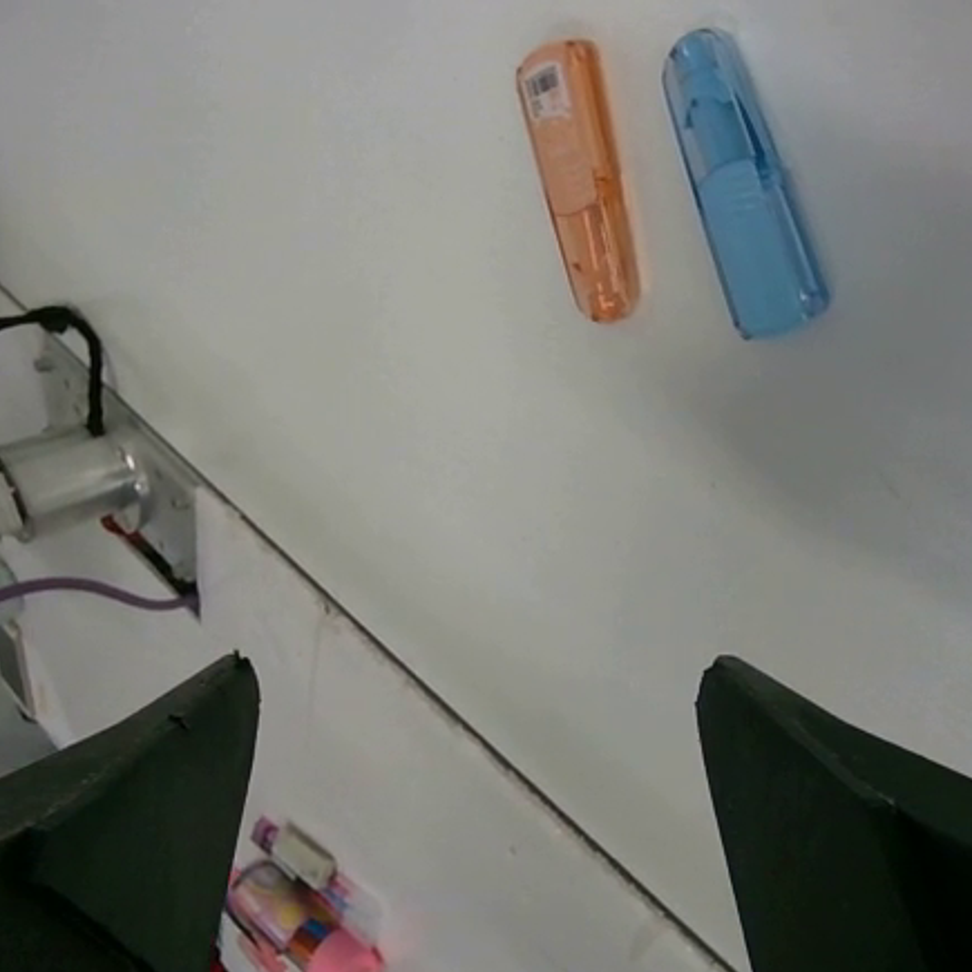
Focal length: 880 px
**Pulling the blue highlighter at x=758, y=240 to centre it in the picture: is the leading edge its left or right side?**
left

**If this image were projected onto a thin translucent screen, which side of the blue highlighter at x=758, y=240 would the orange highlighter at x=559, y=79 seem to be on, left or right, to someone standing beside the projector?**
left

